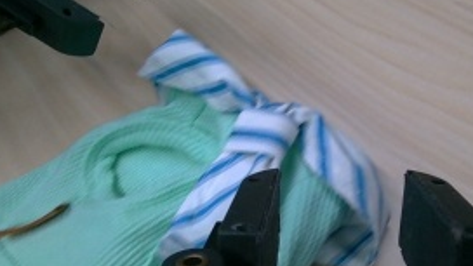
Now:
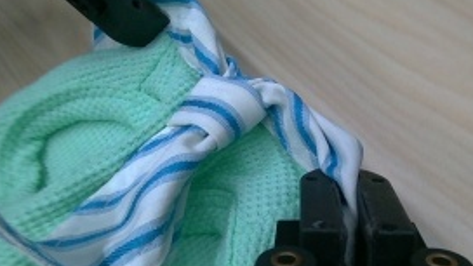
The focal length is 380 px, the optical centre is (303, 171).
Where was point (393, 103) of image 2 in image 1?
[392, 102]
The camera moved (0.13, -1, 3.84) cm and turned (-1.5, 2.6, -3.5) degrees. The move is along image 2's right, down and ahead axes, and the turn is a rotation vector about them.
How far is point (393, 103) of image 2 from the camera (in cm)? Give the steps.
Match in image 1: (392, 102)
Lens distortion: small
With the camera's turn undone = (392, 102) rotated by (1.5, -2.6, 3.5) degrees = (379, 97)
Parallax in x = 379 - 393 = -14 px
Pixels from centre = 379 - 303 = 76 px
Depth = (focal length * move right - pixels from centre * move ahead) / parallax = (380 * 0.13 - 76 * 3.84) / (-14) = (49.4 - 291.84) / (-14) = -242.44 / (-14) = 17.3 cm
